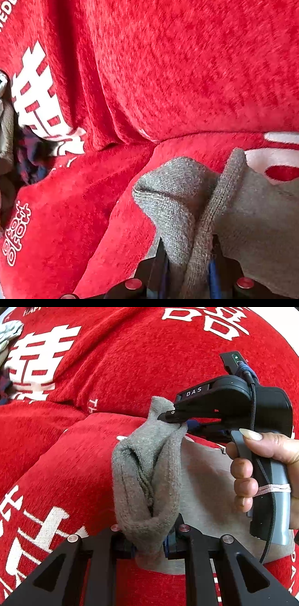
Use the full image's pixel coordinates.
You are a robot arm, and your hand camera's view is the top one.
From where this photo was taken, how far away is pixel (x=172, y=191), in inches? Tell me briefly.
I'd say 5 inches.

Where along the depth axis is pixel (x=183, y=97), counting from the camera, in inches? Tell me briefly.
That's 8 inches.

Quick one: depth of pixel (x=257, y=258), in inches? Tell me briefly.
About 5 inches from the camera.

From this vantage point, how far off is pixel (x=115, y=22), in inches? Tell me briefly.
8 inches, roughly.

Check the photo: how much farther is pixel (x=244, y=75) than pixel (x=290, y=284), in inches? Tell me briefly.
Looks like 2 inches.

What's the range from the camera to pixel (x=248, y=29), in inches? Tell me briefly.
Depth: 5 inches.

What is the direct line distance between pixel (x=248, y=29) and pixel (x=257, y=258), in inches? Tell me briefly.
Somewhere around 6 inches.

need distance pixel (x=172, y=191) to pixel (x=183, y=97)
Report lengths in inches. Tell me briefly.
Approximately 5 inches.

